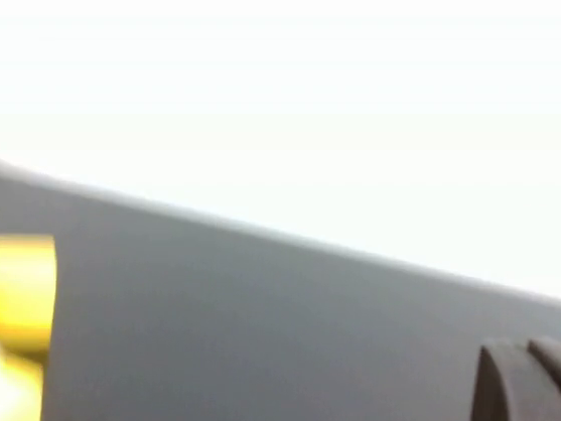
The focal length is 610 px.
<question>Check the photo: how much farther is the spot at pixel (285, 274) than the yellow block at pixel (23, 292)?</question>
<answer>165 millimetres</answer>
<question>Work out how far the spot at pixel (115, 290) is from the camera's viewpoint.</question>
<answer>443 millimetres</answer>
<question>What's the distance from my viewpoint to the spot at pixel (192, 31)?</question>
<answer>558 millimetres</answer>
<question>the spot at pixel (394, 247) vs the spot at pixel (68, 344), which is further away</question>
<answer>the spot at pixel (394, 247)</answer>
